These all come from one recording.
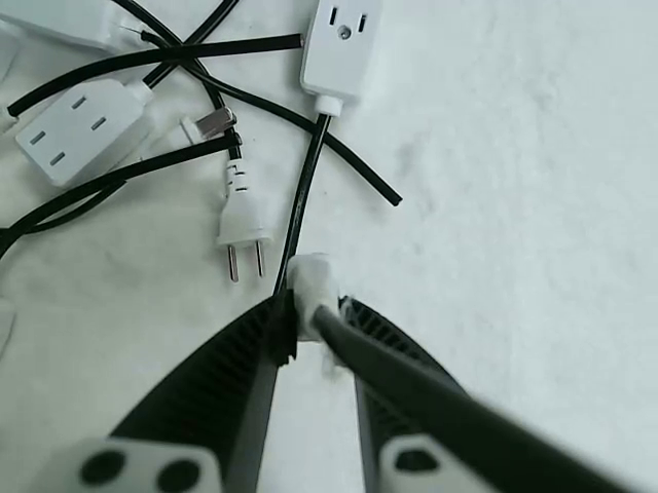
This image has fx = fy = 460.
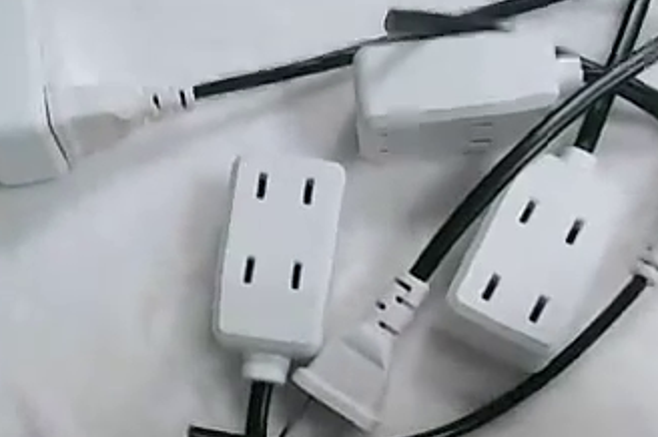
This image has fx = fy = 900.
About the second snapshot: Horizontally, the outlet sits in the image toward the right.
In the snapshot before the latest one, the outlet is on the left.
